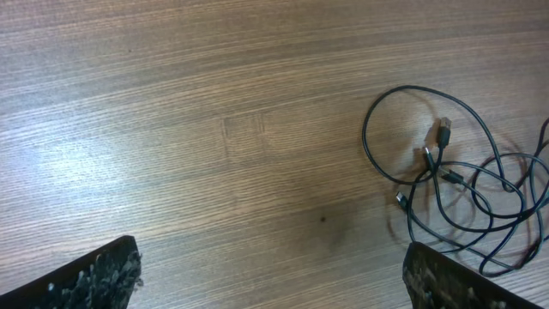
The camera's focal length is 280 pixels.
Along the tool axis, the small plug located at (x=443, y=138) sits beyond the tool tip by 205 mm.
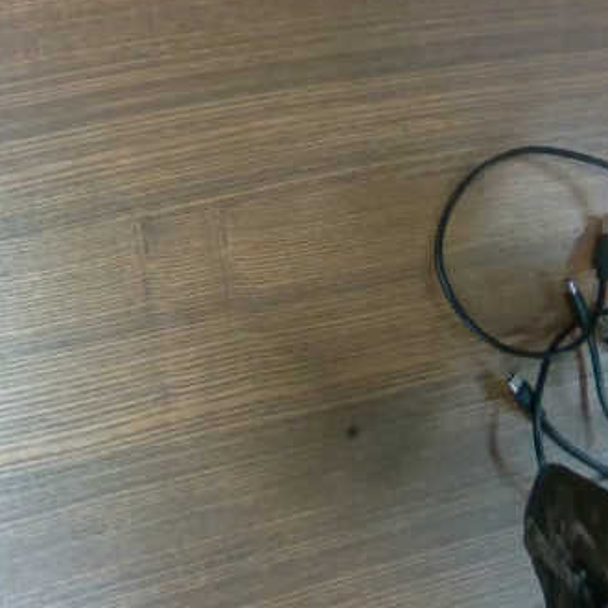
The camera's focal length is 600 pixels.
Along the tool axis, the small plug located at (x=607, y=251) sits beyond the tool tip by 207 mm.
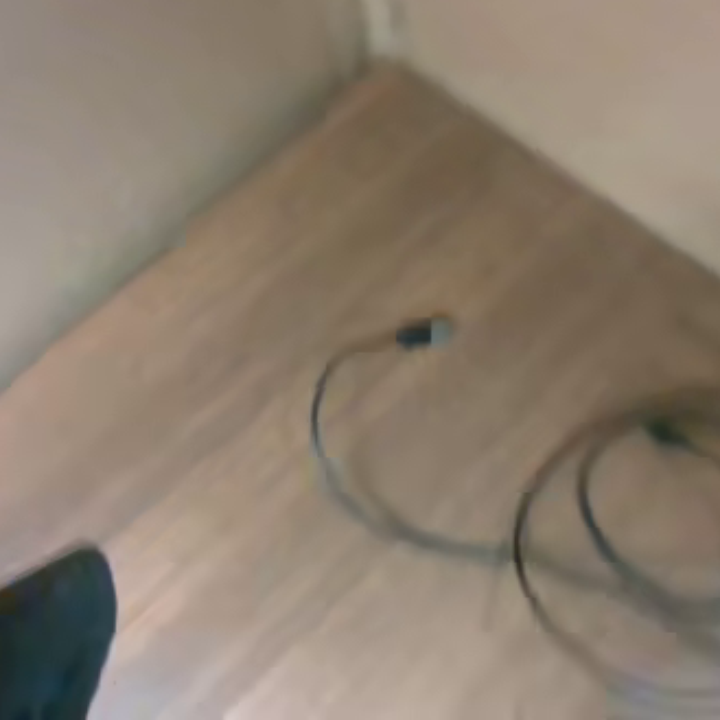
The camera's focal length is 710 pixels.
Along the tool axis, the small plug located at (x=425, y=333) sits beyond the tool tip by 325 mm.
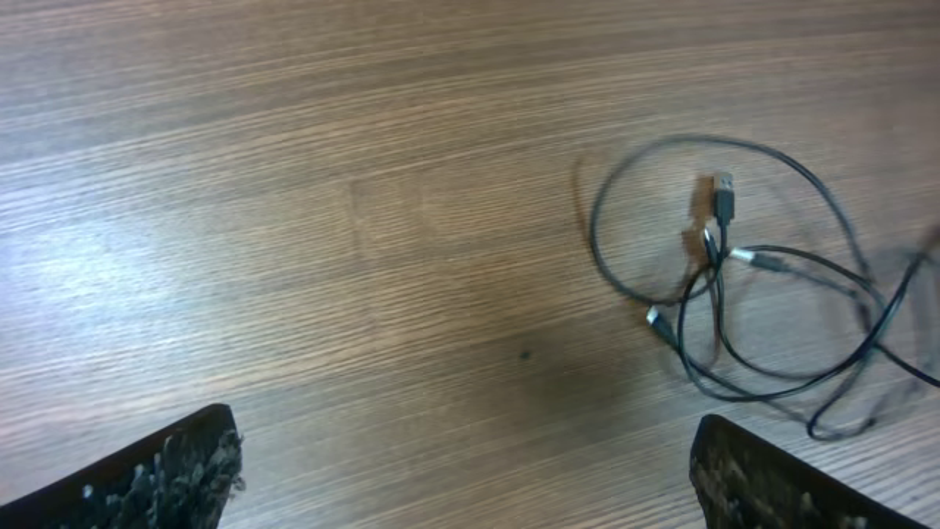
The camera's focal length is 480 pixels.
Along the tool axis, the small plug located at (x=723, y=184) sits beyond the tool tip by 231 mm.
